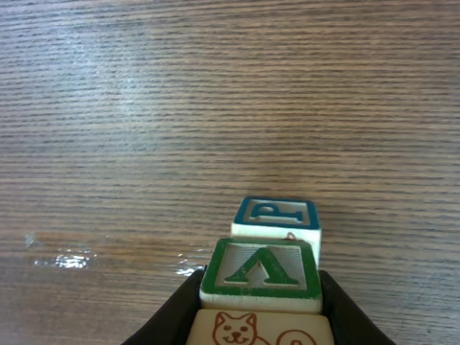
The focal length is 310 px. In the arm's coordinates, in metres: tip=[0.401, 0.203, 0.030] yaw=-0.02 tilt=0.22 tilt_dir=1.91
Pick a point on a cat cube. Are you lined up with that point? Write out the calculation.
Cat cube: at (262, 274)
Where the gripper would land: (259, 285)
Gap right in the image ≈ 0.002 m
Gap up in the image ≈ 0.009 m
Image right, in the arm's axes = (cos(yaw), sin(yaw)) = (cos(-0.02), sin(-0.02)) = (1.000, -0.020)
Image up, in the arm's axes = (-sin(yaw), cos(yaw)) = (0.020, 1.000)
Move = gap right × image right + gap up × image up = 0.002 × (1.000, -0.020) + 0.009 × (0.020, 1.000) = (0.002, 0.009) m
Target = tip + move = (0.401, 0.203) + (0.002, 0.009) = (0.403, 0.212) m
Distance to move = √(0.002² + 0.009²) = 0.009 m
Lined up (within 0.02 m)? 0.009 < 0.02, so yes
